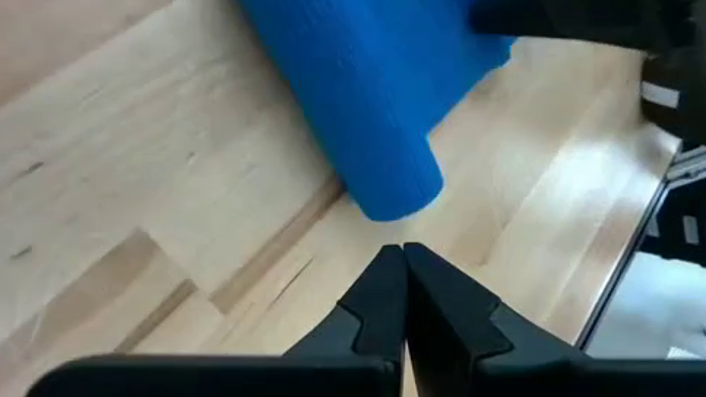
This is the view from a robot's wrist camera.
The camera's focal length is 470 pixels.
Input: In this photo, does the spot at pixel (238, 13) lie less than 0.093 meters from the point the shot was taken from? True or false?
Output: false
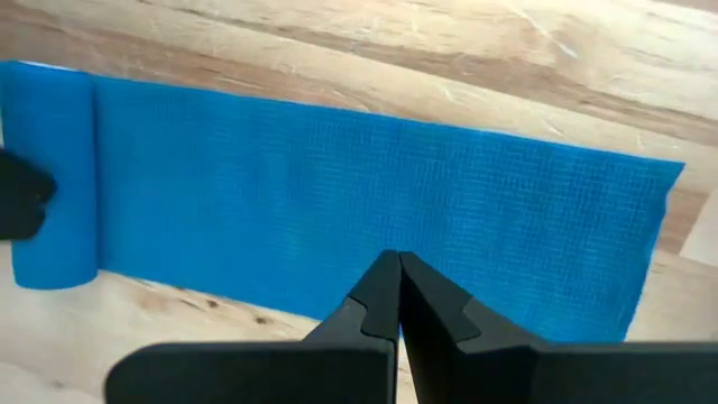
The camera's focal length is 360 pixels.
Input: In this photo, does the spot at pixel (624, 36) lie less than 0.2 meters from the point the shot was taken from? True or false?
Output: true
